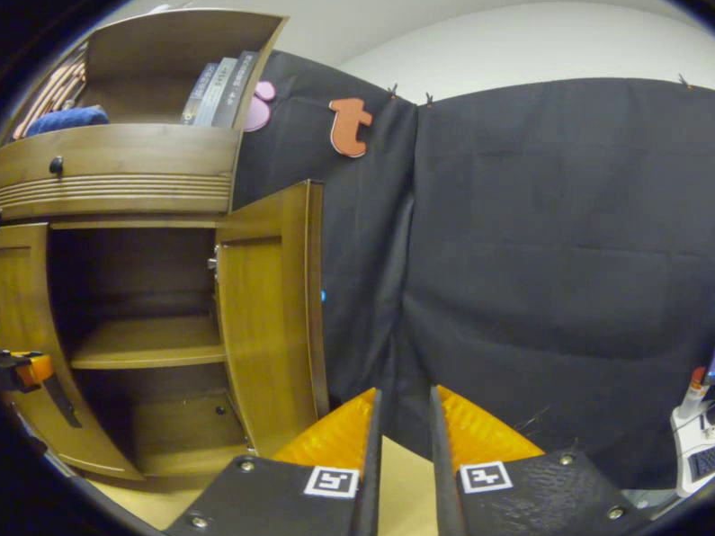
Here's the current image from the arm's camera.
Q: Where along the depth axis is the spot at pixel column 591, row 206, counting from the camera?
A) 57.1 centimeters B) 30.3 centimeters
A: A
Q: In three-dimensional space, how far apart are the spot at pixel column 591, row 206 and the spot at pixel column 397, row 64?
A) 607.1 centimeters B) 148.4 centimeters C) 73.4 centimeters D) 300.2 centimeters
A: B
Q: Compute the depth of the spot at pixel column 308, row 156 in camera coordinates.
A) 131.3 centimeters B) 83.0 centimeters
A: B
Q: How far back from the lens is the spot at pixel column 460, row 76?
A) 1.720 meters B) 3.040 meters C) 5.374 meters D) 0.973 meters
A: D
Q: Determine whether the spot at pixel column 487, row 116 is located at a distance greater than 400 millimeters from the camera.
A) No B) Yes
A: B
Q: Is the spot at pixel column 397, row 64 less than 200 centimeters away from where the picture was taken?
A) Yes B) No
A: A
